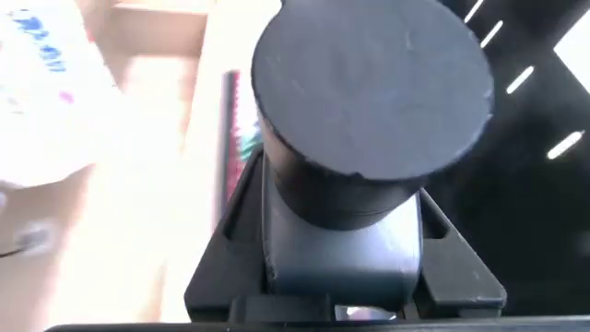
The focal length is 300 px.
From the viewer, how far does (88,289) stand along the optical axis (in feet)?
1.682

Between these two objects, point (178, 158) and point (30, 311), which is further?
point (178, 158)

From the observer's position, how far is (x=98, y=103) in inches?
18.75

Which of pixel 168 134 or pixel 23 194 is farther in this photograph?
pixel 168 134

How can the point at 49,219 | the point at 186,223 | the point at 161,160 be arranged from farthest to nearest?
the point at 161,160
the point at 49,219
the point at 186,223

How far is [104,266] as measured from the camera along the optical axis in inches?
21.20

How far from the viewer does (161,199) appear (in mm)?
629

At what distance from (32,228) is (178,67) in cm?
55.0

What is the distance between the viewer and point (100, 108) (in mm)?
484

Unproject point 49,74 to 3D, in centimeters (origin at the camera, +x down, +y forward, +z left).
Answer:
(-13.0, 42.5, 34.8)

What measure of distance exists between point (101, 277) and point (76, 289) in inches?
1.58

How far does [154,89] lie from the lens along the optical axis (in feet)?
2.650

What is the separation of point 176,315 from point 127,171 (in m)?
0.400

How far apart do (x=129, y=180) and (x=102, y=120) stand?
18.5cm

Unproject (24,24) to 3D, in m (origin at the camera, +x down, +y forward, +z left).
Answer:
(-0.176, 0.374, 0.336)

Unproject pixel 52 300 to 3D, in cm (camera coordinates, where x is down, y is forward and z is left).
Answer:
(22.5, 49.5, 40.1)

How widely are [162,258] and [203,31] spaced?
592 mm

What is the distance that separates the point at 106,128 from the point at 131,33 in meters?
0.436

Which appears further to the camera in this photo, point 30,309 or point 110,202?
point 110,202

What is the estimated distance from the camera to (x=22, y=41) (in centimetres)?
38.8

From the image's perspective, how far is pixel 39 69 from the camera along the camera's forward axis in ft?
1.372

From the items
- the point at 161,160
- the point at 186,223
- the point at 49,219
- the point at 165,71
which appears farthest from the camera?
the point at 165,71

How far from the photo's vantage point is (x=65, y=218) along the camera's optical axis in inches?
22.67
